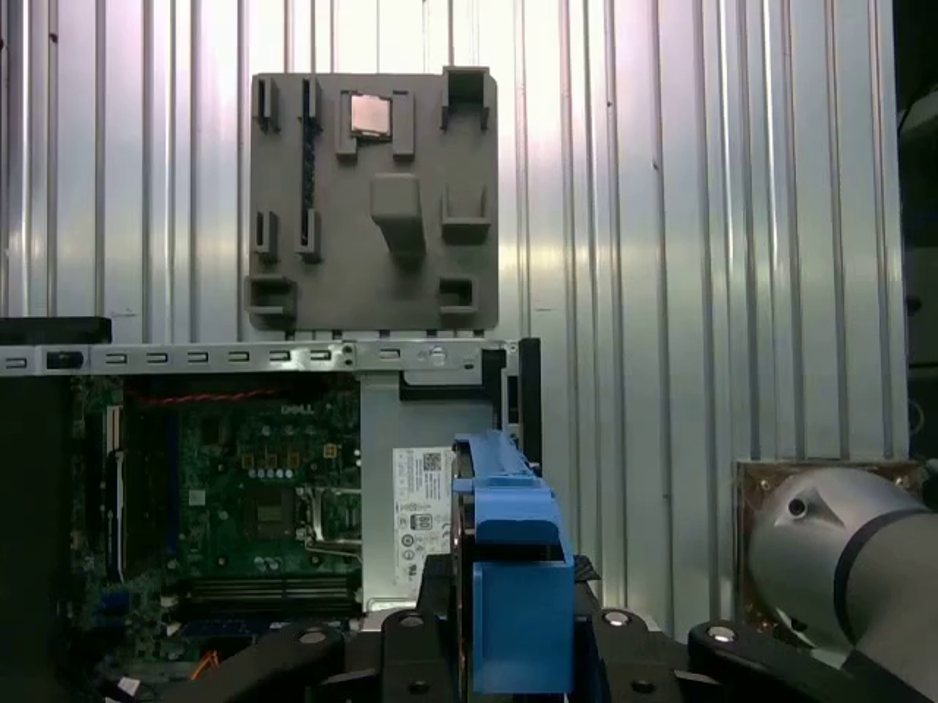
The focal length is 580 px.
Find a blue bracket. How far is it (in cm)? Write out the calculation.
Position in the image: (522, 599)
Edges: (474, 567), (572, 557)
Span in the image = √((572 - 474)² + (567 - 557)²) = 99 px
Actual span ≈ 2.1 cm
Distance from the camera = focal length · actual span / span in the image = 580 · 2.1 / 99 = 12.3 cm
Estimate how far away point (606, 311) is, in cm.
50.1
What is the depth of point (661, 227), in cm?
50.8
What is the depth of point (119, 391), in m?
0.466
